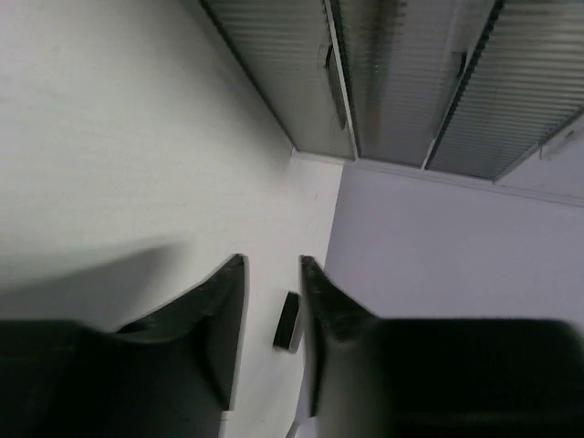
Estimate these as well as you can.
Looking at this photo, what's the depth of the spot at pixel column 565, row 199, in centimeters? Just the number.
56.1
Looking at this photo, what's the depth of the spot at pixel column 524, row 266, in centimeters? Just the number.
58.2
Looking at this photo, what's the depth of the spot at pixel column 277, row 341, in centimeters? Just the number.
38.9
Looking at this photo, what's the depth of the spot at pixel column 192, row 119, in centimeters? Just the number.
15.9
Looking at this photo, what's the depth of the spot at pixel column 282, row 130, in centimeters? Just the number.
27.7
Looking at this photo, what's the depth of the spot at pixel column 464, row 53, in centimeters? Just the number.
13.2
